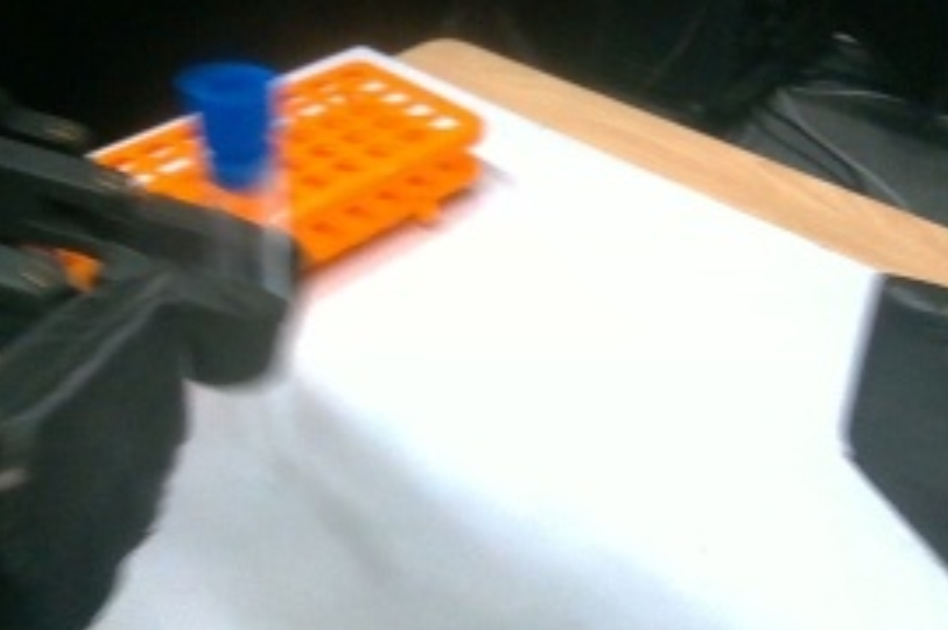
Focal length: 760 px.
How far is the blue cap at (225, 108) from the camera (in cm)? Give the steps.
Real size ≈ 2.3 cm
Edge pixels: (225, 64), (225, 187)
Apparent size = 187 − 64 = 123 px
Depth = focal length × real size / apparent size = 760 × 2.3 / 123 = 14.2 cm
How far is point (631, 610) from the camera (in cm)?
26.0
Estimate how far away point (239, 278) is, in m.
0.151
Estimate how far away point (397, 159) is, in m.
0.402
